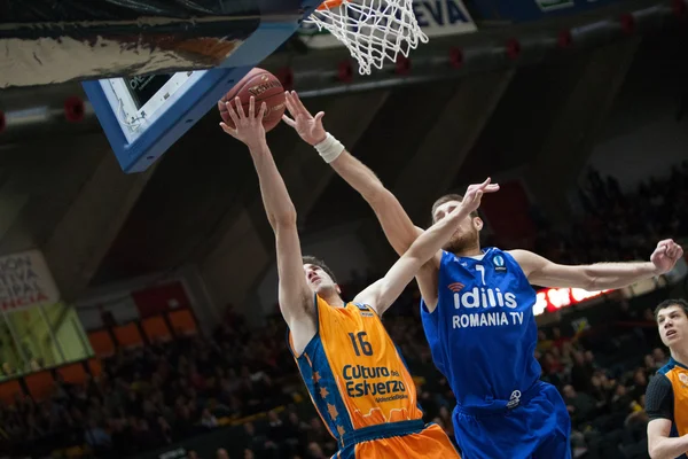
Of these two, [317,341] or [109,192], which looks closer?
[317,341]

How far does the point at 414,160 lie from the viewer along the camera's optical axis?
838 inches

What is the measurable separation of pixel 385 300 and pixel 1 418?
1036 cm

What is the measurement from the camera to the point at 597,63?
71.7 ft

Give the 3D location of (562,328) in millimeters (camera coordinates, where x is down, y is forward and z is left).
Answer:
(1801, 18375, -3965)

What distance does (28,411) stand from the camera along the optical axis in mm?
13844

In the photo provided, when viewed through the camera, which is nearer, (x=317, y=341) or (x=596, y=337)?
(x=317, y=341)

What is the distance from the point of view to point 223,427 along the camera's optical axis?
41.9ft

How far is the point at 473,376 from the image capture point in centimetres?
447

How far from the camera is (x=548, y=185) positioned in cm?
2391

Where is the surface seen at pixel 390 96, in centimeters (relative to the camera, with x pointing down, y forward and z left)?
(-253, 1931, -89)

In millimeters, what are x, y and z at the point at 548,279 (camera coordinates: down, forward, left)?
(244, 4953, -1002)

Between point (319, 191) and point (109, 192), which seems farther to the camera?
point (319, 191)

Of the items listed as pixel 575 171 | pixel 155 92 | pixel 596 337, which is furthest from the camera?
pixel 575 171

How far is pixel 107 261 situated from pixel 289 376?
4.47 metres

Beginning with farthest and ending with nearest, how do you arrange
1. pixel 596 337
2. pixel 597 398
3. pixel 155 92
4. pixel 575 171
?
pixel 575 171 → pixel 596 337 → pixel 597 398 → pixel 155 92

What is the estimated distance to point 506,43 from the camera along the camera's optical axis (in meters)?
17.3

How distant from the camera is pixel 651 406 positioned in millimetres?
5531

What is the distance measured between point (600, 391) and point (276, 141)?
7.53 meters

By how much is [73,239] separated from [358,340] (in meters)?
13.5

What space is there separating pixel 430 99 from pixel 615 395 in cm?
827

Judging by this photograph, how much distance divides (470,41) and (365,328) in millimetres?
13034

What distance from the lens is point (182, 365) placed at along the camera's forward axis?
1553 centimetres
